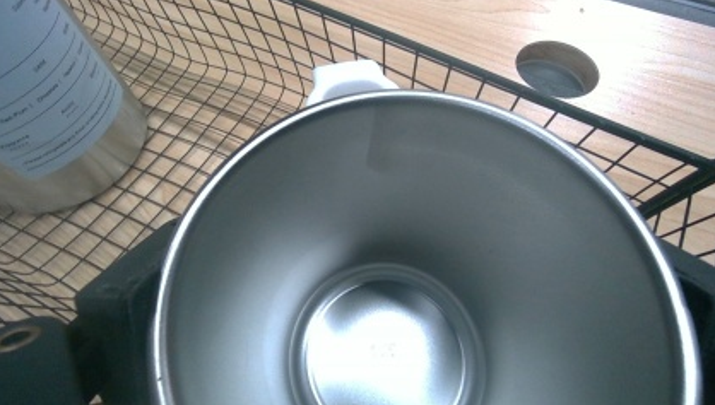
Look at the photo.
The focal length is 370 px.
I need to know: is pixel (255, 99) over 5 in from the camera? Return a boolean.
true
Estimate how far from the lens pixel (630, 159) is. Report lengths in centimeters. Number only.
20.1
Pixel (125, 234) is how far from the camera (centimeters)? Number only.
18.1
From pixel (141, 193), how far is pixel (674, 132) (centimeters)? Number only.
29.3
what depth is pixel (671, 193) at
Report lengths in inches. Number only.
4.9
